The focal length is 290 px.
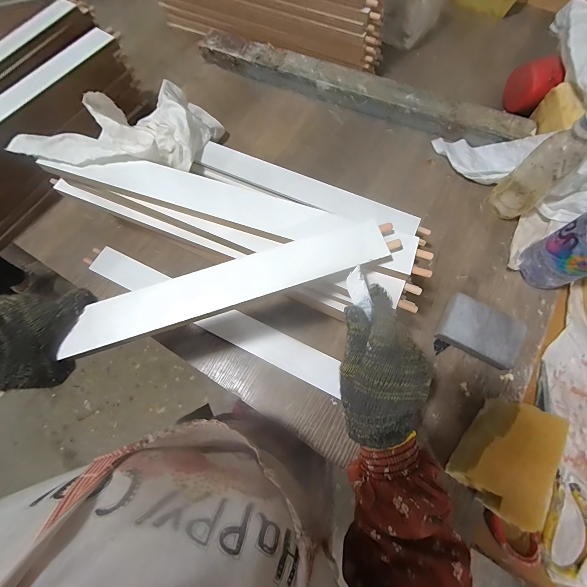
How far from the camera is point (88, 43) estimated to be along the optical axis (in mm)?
440

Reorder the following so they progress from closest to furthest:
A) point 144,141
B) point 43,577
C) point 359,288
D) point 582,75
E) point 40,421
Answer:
point 43,577, point 359,288, point 144,141, point 582,75, point 40,421

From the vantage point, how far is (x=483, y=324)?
39.9 centimetres

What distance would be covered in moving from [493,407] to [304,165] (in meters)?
0.477

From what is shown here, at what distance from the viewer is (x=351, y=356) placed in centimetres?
27.1

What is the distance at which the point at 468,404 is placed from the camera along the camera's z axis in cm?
38.8

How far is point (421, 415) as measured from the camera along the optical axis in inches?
15.26

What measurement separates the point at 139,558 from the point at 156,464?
6.4cm

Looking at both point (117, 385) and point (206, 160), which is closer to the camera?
point (206, 160)

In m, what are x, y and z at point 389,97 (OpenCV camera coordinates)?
(0.173, -0.352, 0.517)

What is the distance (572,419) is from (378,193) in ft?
1.410

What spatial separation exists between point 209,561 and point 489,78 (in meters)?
0.840

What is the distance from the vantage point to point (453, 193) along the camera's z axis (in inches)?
19.37

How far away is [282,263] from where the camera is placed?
0.926ft

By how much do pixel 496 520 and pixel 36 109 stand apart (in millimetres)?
828

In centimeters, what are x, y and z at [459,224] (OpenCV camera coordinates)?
(27.6, -11.5, 47.8)

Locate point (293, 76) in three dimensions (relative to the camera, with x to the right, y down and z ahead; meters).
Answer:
(0.000, -0.419, 0.554)

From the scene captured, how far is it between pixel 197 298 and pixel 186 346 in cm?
17.9

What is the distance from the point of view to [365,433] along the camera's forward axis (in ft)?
0.885

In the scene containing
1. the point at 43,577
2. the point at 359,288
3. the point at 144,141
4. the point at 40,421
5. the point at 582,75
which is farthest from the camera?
the point at 40,421

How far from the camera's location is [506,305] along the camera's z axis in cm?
42.8

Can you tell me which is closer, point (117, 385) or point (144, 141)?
point (144, 141)

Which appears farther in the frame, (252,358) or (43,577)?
(252,358)
